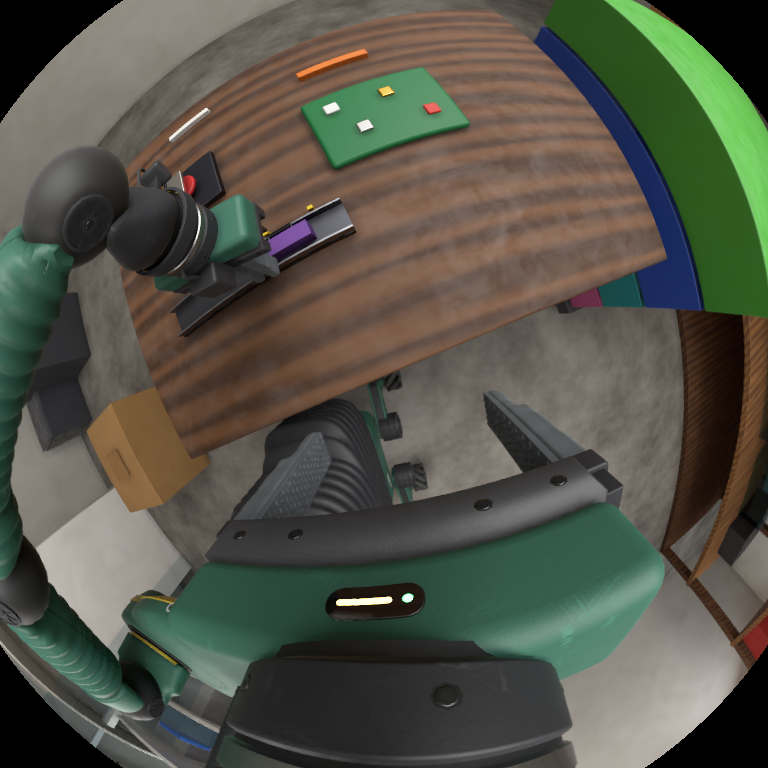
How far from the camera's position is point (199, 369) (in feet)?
1.297

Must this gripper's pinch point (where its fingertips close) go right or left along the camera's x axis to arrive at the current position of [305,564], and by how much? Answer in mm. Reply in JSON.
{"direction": "left", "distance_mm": 32}

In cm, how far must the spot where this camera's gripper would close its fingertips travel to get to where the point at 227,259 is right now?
20.2

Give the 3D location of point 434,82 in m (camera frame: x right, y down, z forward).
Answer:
(0.079, -0.473, 0.249)

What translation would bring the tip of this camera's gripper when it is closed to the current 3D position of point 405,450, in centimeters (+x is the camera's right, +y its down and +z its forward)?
(7.9, 25.7, 100.2)

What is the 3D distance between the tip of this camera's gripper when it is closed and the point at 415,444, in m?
1.026

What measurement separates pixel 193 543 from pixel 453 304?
89.83 inches

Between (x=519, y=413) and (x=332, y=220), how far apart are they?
0.333 metres

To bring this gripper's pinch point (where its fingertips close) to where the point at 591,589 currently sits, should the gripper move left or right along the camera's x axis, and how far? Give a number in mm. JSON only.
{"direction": "right", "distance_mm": 20}

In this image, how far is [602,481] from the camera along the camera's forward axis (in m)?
0.063

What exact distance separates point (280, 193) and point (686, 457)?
2.470 metres

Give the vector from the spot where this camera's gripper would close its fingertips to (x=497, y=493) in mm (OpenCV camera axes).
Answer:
(15, -3, -120)

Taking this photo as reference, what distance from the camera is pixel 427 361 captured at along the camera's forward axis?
1090mm

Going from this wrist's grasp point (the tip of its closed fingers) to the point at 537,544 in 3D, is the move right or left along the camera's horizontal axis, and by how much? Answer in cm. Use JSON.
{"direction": "right", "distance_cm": 1.6}

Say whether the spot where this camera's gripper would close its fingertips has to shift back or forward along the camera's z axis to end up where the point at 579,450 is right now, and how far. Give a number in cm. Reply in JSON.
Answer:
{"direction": "back", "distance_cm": 10.2}

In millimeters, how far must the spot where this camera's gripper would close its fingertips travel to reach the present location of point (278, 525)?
120

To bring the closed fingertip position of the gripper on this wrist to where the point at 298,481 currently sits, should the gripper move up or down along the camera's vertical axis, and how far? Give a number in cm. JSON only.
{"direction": "down", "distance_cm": 2.1}

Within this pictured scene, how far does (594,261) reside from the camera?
315 mm

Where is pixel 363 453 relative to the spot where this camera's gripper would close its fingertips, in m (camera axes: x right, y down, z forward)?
(-0.063, 0.139, 0.483)

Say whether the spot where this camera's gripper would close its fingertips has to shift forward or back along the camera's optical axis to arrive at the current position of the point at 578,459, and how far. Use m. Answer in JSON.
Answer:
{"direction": "back", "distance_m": 0.108}
